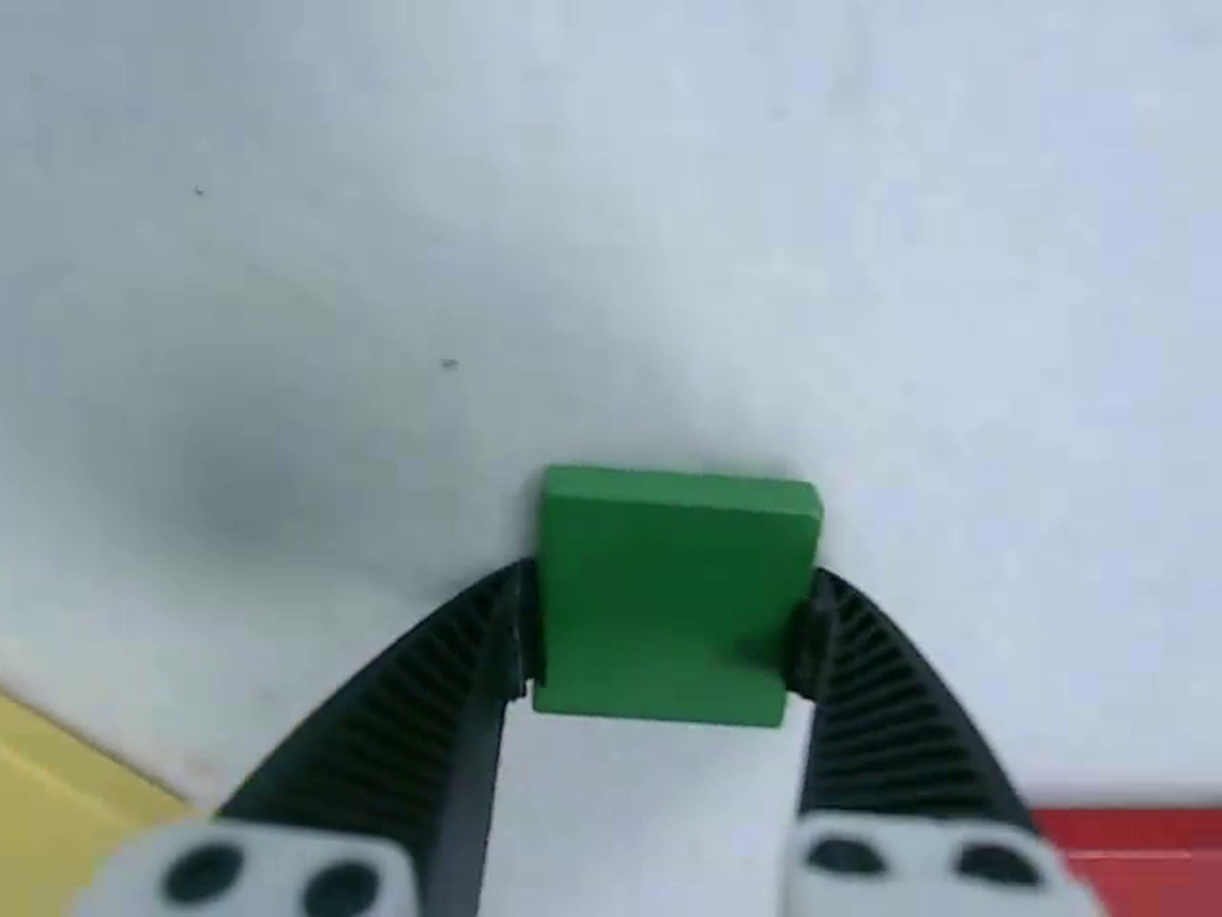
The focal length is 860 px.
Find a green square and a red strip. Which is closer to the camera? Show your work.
Green square: pixel (678, 554), depth ≈ 10.9 cm
Red strip: pixel (1129, 860), depth ≈ 13.1 cm
Compare the depths: 10.9 < 13.1
Closer to the camera: green square
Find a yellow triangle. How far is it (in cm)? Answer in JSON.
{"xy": [48, 812], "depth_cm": 13.2}
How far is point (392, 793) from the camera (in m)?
0.08
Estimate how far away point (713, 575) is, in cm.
11.0
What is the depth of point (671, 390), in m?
0.11
